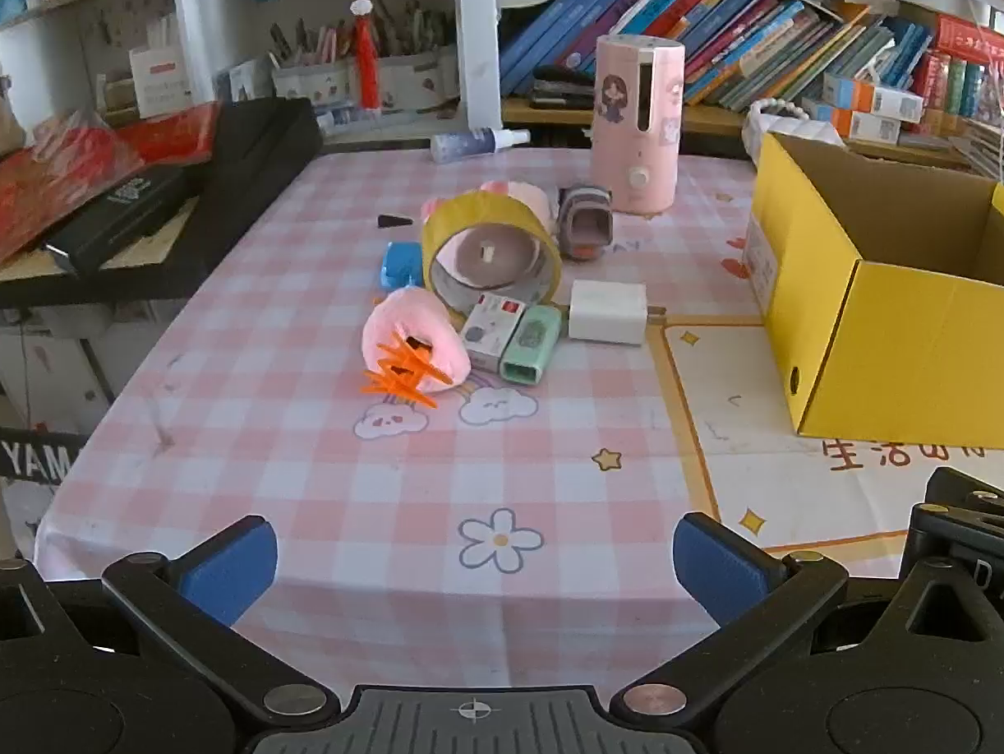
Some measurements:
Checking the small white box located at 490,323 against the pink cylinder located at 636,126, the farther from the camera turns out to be the pink cylinder.
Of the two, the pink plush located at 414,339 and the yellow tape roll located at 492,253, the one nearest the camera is the pink plush.
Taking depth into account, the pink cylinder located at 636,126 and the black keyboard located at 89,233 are 53 cm apart.
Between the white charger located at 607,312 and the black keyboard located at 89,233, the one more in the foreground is the white charger.
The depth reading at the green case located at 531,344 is 38 cm.
